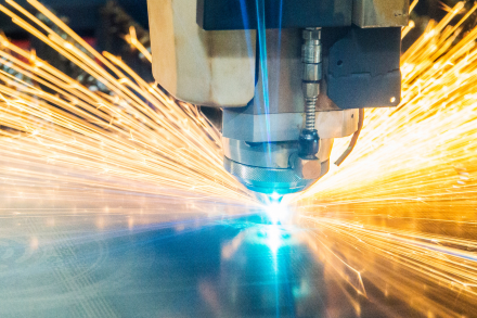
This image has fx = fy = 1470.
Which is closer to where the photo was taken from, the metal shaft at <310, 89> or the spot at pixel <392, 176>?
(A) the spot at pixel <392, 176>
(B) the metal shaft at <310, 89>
(B) the metal shaft at <310, 89>
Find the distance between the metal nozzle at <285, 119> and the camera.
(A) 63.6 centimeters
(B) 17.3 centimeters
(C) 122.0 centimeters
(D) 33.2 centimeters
(A) 63.6 centimeters
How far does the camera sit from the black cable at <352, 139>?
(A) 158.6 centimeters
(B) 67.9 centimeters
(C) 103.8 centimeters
(B) 67.9 centimeters
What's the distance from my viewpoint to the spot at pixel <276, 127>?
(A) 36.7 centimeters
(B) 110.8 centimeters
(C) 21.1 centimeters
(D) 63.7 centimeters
(D) 63.7 centimeters
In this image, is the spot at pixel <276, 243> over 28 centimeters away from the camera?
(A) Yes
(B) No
(A) Yes
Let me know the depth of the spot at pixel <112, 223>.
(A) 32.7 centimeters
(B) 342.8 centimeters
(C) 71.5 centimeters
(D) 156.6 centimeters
(C) 71.5 centimeters
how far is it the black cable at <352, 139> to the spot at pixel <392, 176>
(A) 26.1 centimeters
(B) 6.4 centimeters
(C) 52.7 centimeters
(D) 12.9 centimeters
(D) 12.9 centimeters
